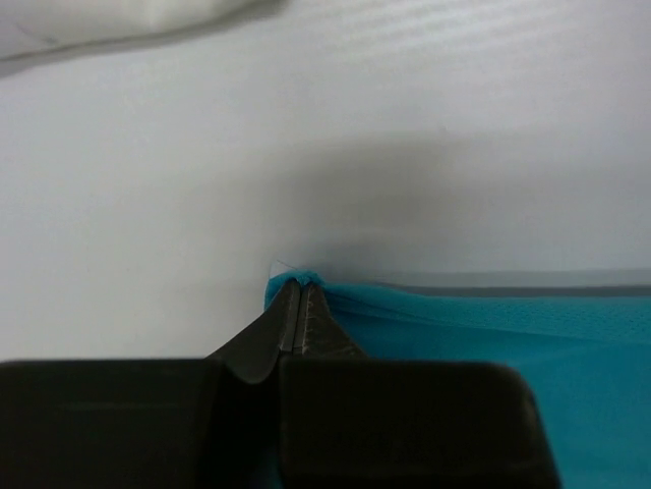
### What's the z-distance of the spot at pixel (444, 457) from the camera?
1.2 inches

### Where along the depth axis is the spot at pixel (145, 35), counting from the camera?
5.8 inches

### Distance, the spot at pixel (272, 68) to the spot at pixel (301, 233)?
2.4 inches

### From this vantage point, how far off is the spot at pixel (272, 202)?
6.3 inches

